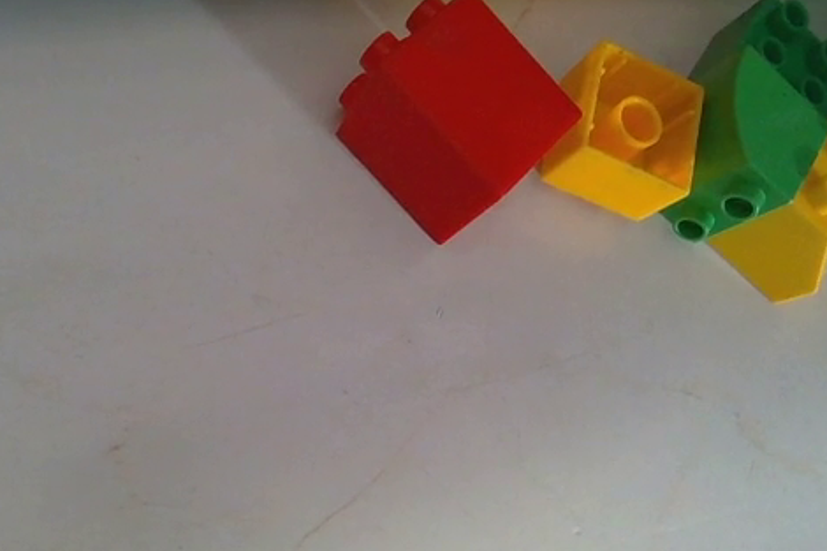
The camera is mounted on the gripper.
how wide would u say the red brick seen at <456, 113> is
Roughly is fine.
=> 4 cm
What depth would a depth sensor at the camera report for the red brick seen at <456, 113>? Roughly is fine.
=> 15 cm
Estimate the true distance between the yellow brick seen at <623, 129> and the green brick seen at <752, 99>. Roughly is fine.
=> 3 cm
